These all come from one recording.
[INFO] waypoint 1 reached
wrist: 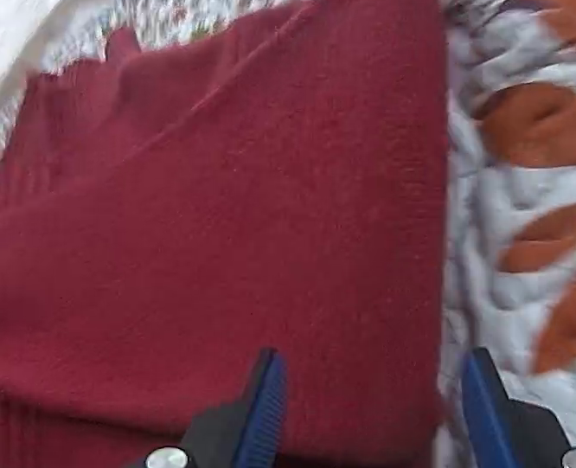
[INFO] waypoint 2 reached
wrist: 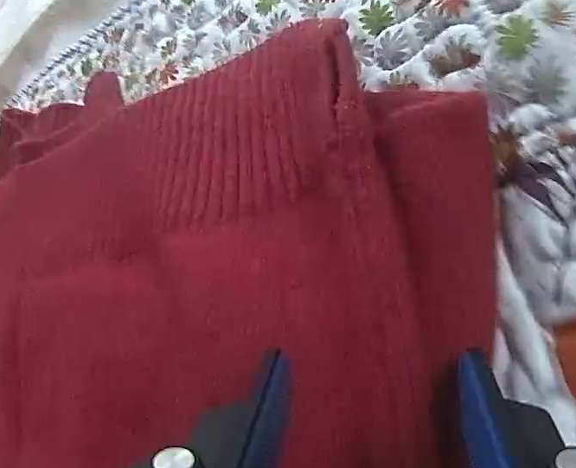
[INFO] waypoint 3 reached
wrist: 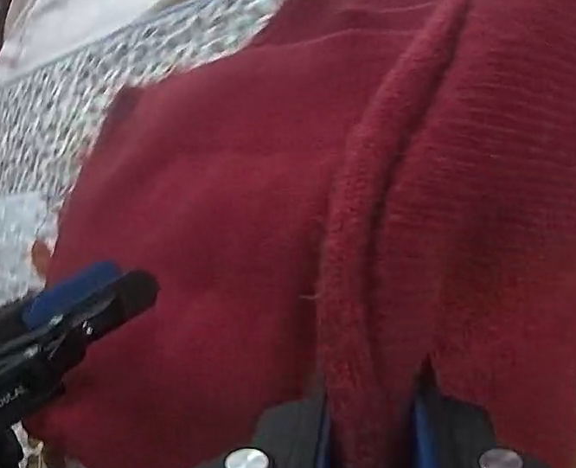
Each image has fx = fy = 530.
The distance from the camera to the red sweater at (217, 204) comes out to 0.299 m.
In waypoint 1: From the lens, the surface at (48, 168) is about 0.347 m away.
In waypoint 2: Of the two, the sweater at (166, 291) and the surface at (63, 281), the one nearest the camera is the sweater at (166, 291).
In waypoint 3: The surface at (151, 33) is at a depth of 0.436 m.
